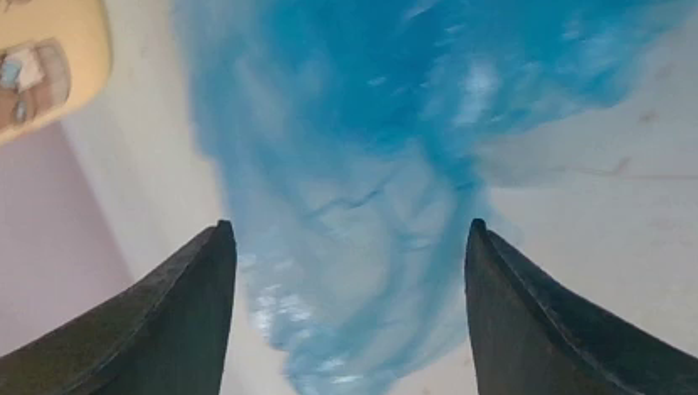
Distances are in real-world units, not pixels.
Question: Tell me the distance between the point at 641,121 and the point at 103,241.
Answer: 828 millimetres

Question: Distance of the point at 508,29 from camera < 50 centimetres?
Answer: Yes

